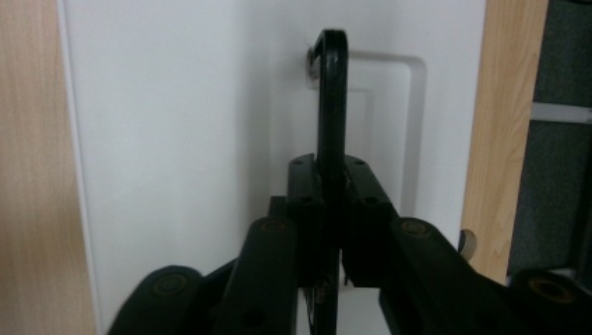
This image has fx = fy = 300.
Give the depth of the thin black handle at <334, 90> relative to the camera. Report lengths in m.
0.086 m.

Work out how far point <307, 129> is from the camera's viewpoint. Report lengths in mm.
193 mm.

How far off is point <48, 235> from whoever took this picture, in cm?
23.0 cm.

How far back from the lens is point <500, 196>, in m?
0.376 m.

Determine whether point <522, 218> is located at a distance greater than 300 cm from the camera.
No.

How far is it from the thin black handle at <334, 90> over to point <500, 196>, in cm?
38.4 cm.

